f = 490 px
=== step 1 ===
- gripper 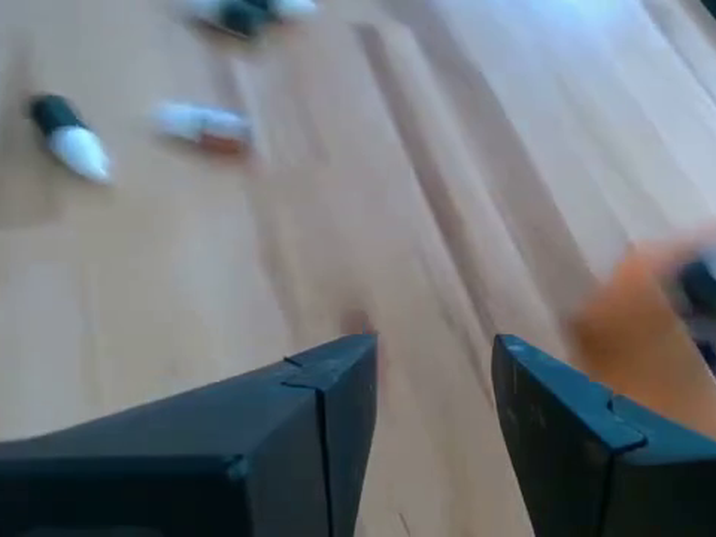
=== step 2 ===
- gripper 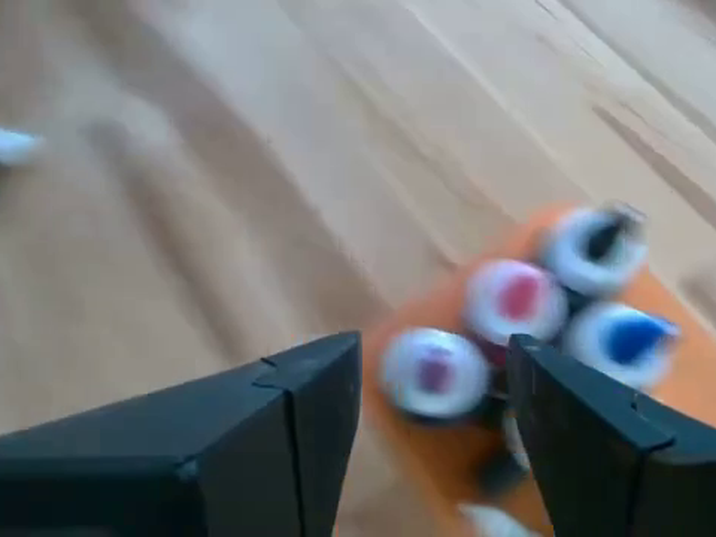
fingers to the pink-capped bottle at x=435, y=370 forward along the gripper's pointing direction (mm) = 36
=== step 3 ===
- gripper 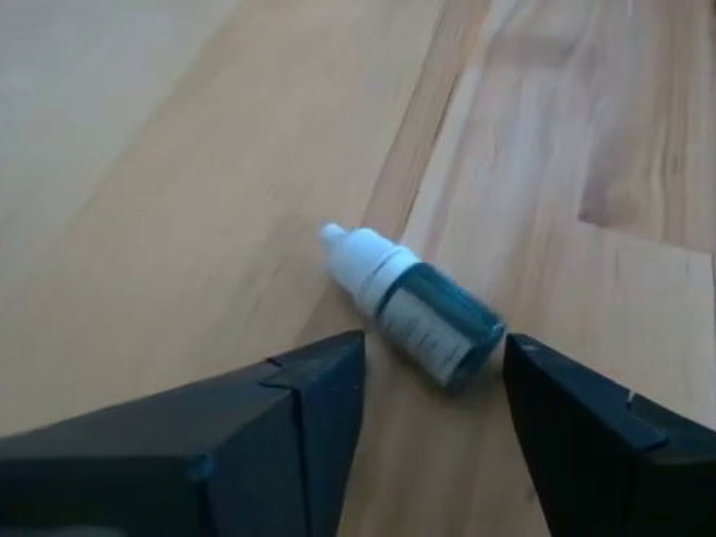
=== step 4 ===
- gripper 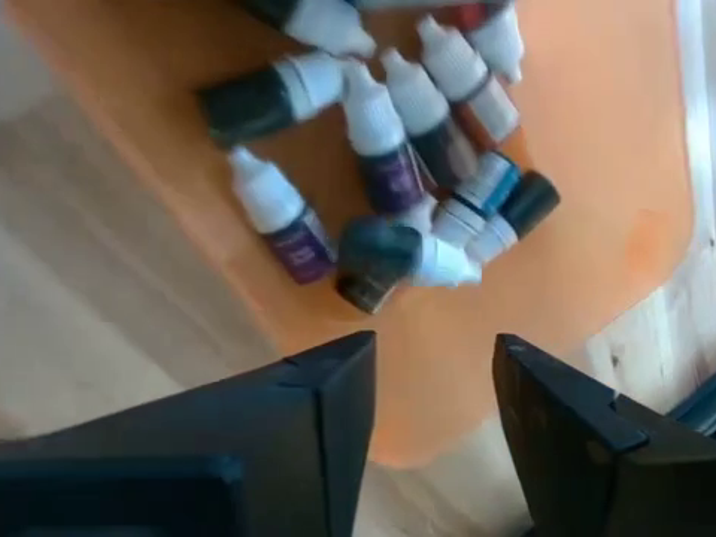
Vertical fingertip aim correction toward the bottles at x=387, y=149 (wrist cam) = up
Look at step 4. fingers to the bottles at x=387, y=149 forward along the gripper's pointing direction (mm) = 58
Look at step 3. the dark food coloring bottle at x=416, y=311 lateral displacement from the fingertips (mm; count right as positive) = -6
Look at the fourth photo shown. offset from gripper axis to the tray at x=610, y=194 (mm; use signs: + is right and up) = [+91, +8]
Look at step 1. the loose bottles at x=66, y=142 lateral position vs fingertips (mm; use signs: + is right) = -164
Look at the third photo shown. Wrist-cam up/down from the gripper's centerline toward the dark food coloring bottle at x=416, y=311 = up
